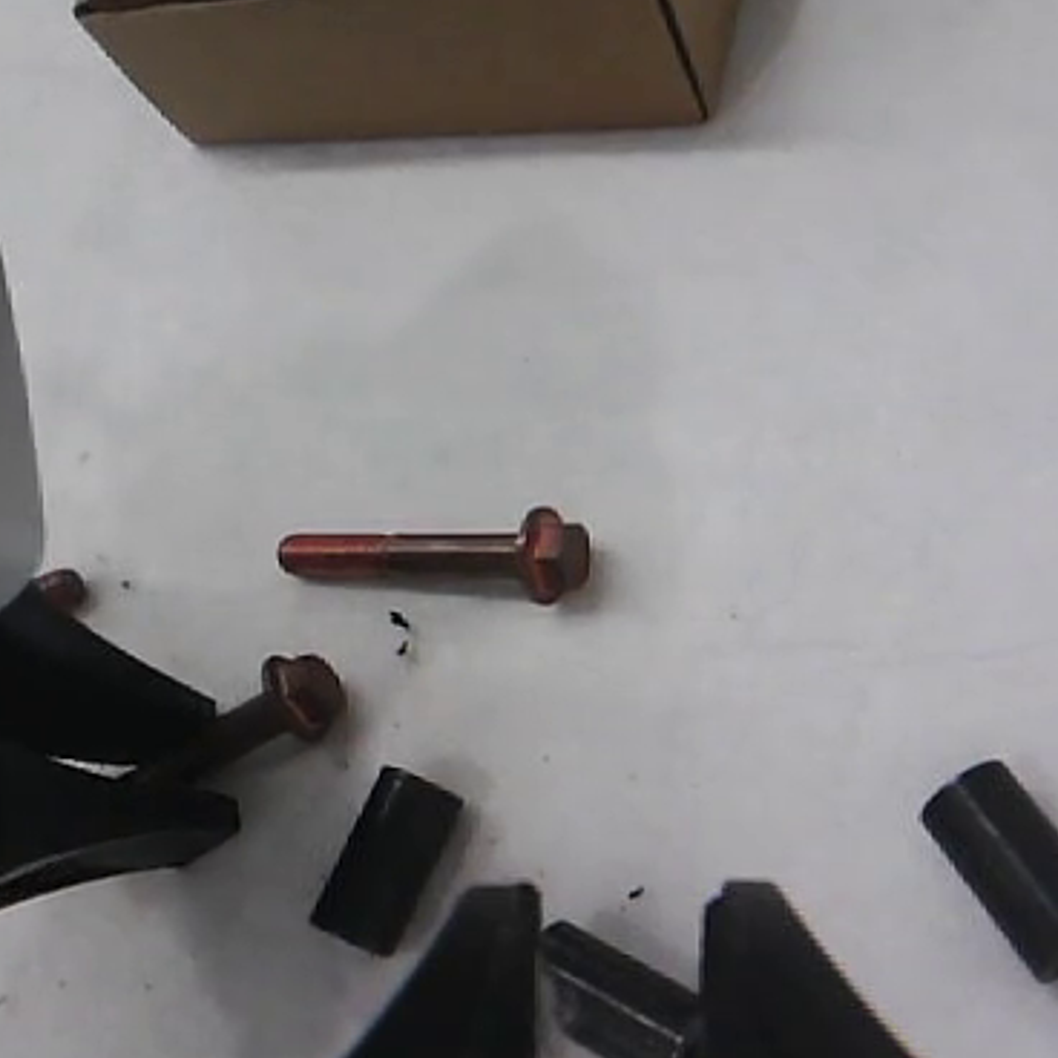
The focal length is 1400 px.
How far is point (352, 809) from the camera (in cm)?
28.8
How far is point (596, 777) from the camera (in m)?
0.27
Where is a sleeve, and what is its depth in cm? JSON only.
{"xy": [619, 1007], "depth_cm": 24.3}
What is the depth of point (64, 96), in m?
0.40
